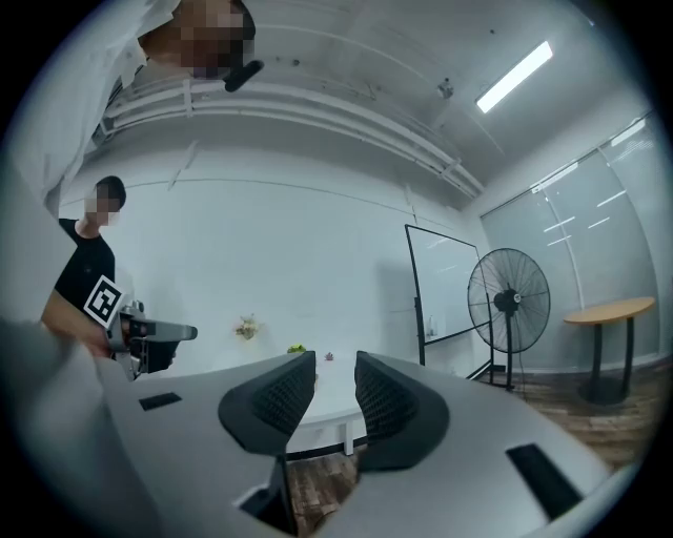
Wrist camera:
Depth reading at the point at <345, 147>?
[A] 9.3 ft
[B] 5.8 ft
B

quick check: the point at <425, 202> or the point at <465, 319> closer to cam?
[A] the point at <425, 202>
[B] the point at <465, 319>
B

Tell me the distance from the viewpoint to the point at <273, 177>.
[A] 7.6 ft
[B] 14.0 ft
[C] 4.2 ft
C

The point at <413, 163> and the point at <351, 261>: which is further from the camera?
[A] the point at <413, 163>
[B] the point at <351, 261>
A

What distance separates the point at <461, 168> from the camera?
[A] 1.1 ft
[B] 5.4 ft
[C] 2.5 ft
B

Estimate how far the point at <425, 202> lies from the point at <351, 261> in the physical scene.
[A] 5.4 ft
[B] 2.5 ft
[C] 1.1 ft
A

